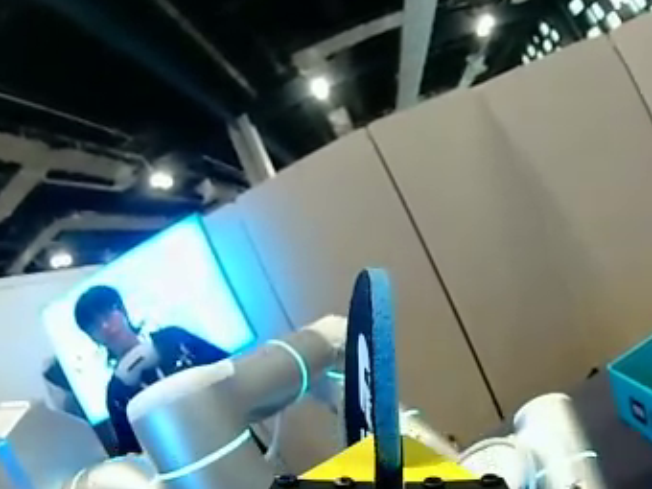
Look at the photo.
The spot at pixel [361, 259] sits 200.0 centimetres from the camera.
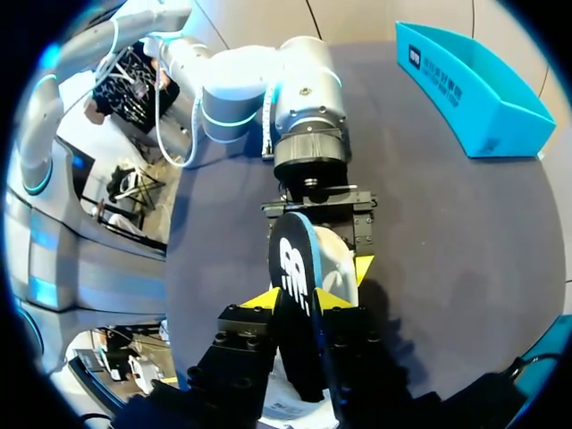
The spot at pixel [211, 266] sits 30.2 centimetres from the camera.
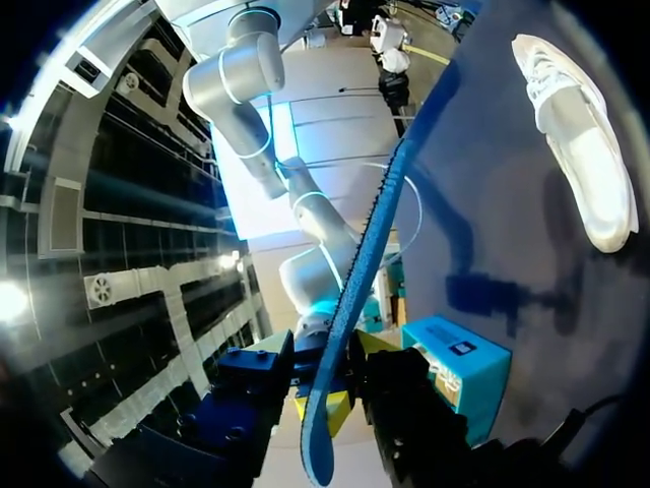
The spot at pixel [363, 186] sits 211.9 centimetres from the camera.
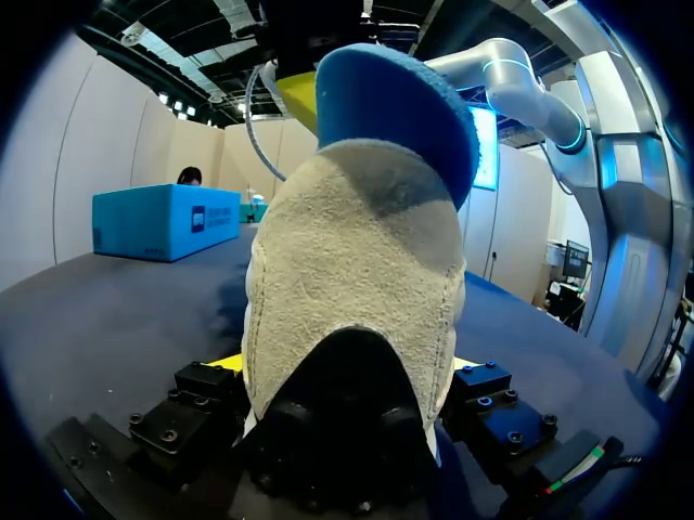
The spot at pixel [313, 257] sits 6.8 centimetres from the camera.
